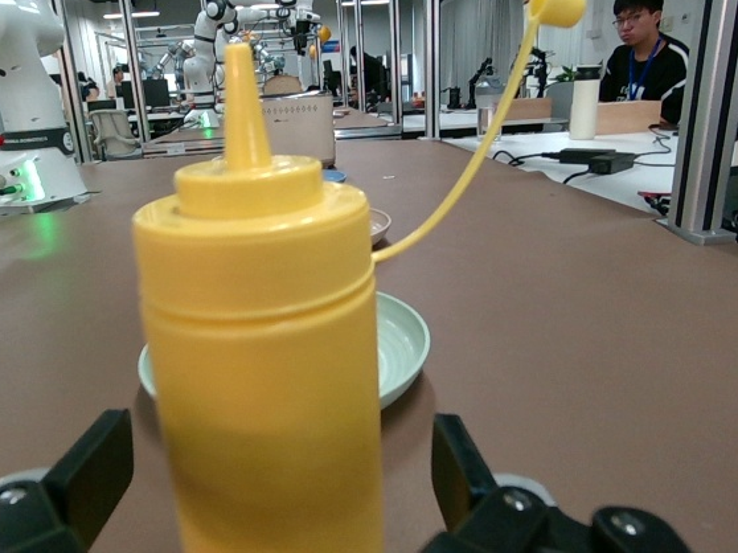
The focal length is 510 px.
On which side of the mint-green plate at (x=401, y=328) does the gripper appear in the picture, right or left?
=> left
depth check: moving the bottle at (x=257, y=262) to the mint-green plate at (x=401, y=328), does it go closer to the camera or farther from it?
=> farther
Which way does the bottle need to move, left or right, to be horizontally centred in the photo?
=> right
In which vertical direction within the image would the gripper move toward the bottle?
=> up
